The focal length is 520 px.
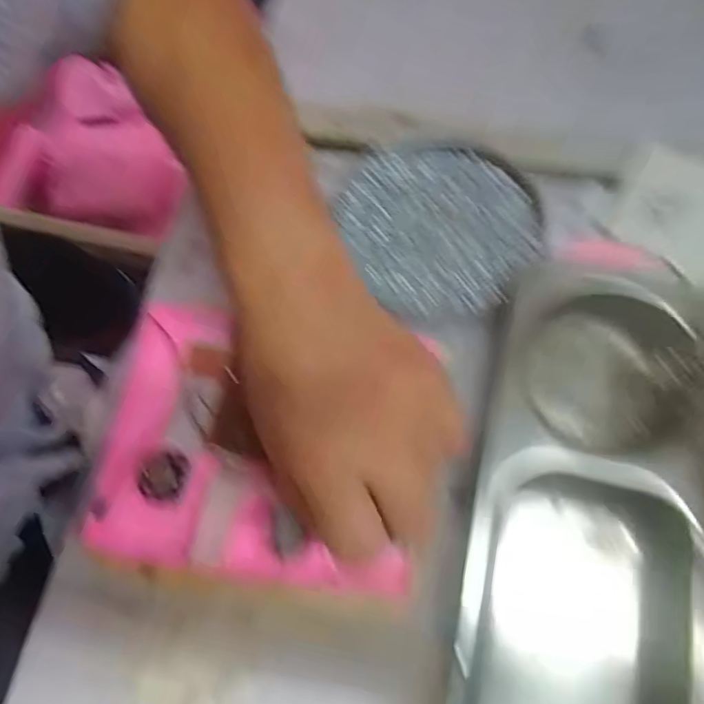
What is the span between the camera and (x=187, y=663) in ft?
0.893

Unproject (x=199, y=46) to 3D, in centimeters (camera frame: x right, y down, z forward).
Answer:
(-7.5, -15.1, 25.7)

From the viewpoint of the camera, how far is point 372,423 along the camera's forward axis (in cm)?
19.6

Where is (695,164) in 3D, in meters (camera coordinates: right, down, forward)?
(0.226, -0.123, 0.343)

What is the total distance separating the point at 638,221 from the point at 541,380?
0.134 metres

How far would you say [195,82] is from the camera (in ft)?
0.840

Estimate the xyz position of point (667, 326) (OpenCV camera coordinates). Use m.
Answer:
(0.175, -0.014, 0.290)

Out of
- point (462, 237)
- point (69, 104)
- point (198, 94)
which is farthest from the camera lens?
point (69, 104)

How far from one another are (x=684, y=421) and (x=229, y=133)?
278mm

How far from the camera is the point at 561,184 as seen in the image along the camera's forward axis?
0.363m

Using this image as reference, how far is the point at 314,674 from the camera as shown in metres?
0.278

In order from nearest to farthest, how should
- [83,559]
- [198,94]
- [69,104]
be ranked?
[198,94]
[83,559]
[69,104]

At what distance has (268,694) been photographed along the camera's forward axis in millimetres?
272

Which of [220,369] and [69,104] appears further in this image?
[69,104]

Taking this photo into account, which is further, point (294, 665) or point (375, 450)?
point (294, 665)

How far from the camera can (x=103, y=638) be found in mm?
277

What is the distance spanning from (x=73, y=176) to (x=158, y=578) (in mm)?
719

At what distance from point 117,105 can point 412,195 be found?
0.764 metres

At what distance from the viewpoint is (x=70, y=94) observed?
854 mm

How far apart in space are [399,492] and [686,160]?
0.309m

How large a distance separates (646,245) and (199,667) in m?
0.370

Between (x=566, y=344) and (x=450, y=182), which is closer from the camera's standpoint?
(x=566, y=344)

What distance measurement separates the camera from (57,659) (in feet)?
0.903
